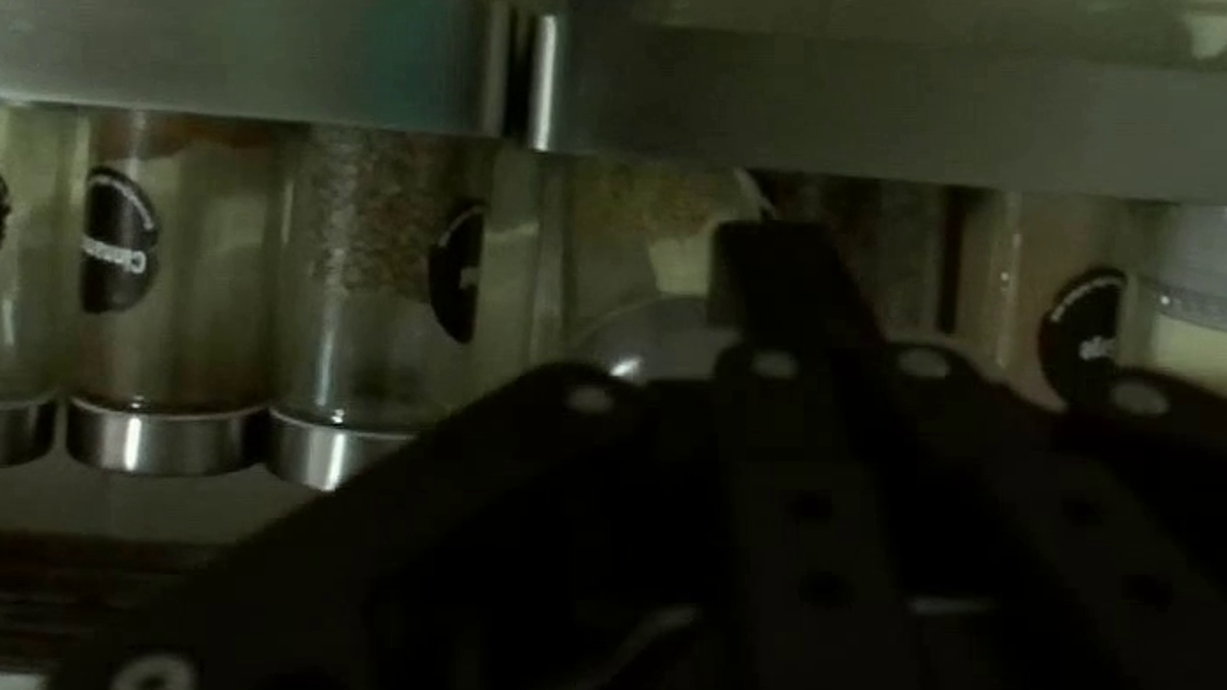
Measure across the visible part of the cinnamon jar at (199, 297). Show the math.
Physical size ≈ 4.0 cm
Endpoints: (81, 289), (272, 303)
Apparent size = √((272 - 81)² + (303 - 289)²) = 192 px
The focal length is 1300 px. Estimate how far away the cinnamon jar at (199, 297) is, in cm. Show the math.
Depth = focal length × physical size / apparent size = 1300 × 4.0 / 192 = 27.1 cm
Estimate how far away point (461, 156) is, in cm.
27.6
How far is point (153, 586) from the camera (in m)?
0.30
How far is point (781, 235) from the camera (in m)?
0.16
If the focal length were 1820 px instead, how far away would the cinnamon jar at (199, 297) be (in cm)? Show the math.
Depth = focal length × physical size / apparent size = 1820 × 4.0 / 192 = 37.9 cm
